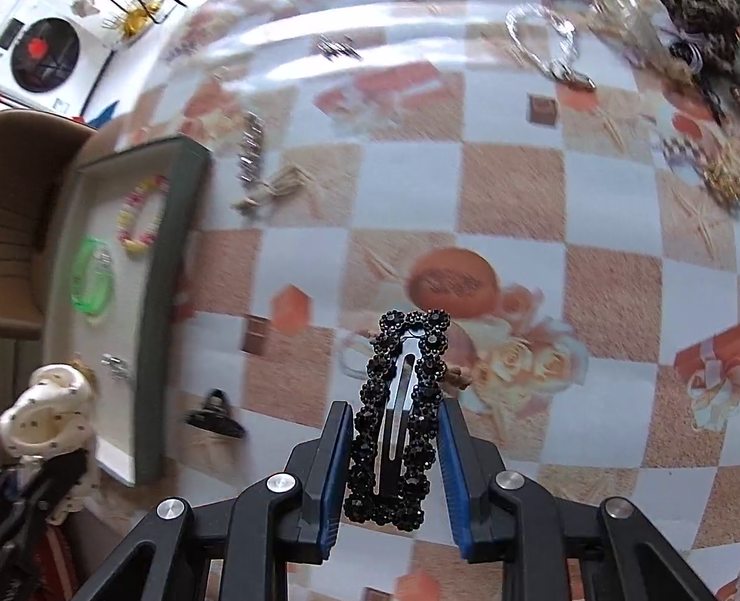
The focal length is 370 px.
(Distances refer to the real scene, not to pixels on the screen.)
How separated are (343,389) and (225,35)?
39.2 centimetres

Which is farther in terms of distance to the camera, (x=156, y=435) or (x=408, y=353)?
(x=156, y=435)

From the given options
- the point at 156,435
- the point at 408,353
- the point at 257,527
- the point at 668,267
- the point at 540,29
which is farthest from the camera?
the point at 156,435

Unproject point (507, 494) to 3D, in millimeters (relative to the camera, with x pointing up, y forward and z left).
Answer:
(-43, 70, -30)

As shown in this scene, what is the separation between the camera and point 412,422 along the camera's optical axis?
0.367 feet

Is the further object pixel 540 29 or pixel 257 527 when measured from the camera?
pixel 540 29

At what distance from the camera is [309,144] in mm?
253

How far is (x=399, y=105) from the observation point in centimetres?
23.6

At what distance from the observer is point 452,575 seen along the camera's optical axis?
18.1cm

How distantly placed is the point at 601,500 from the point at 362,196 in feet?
0.795

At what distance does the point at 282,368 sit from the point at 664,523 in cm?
27.4

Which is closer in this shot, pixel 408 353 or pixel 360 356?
pixel 408 353

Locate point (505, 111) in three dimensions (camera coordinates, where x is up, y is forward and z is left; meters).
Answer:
(0.128, 0.212, -0.088)

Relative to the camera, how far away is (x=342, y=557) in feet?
0.669

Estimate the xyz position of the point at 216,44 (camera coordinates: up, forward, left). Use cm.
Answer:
(28.7, 31.5, 17.6)

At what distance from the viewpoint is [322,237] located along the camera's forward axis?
0.782ft

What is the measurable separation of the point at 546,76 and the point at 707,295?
184 mm

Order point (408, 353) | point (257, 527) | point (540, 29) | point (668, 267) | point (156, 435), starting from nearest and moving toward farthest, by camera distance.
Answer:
point (257, 527), point (408, 353), point (668, 267), point (540, 29), point (156, 435)

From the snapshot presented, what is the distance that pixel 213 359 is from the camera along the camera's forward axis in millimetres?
254

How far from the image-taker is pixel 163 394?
0.862 feet

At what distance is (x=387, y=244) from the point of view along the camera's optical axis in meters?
0.224

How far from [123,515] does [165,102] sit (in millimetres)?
438

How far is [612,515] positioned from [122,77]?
2.133 feet
